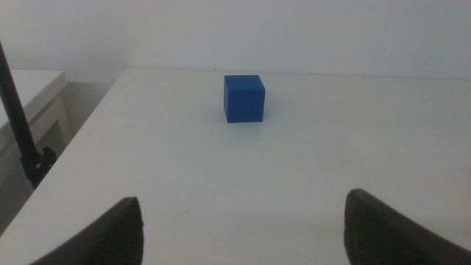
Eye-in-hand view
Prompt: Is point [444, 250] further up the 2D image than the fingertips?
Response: No

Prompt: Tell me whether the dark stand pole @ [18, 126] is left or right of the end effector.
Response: Left

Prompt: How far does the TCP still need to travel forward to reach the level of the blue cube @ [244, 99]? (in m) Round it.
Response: 0.34 metres

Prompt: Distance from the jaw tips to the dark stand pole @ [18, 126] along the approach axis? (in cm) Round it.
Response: 31 centimetres

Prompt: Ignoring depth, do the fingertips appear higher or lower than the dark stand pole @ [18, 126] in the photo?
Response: Lower

